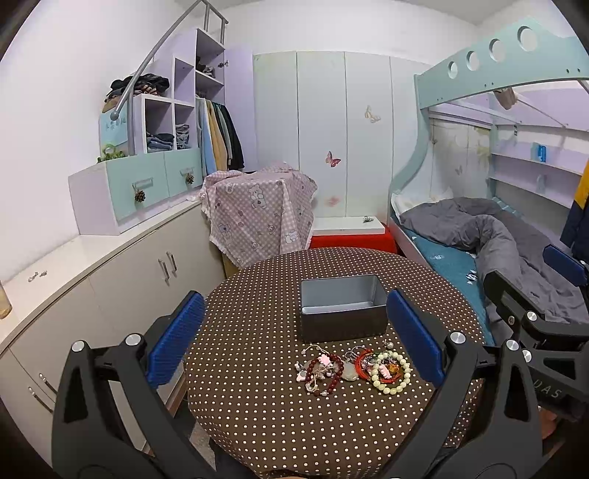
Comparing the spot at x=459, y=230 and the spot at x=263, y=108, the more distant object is the spot at x=263, y=108.
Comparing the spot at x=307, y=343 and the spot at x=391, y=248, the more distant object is the spot at x=391, y=248.
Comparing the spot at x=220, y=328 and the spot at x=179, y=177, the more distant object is the spot at x=179, y=177.
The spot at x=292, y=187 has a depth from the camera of 1.316 metres.
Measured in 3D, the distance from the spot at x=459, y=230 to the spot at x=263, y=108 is 1.678 metres.
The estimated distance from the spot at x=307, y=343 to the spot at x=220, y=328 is 0.160 metres.
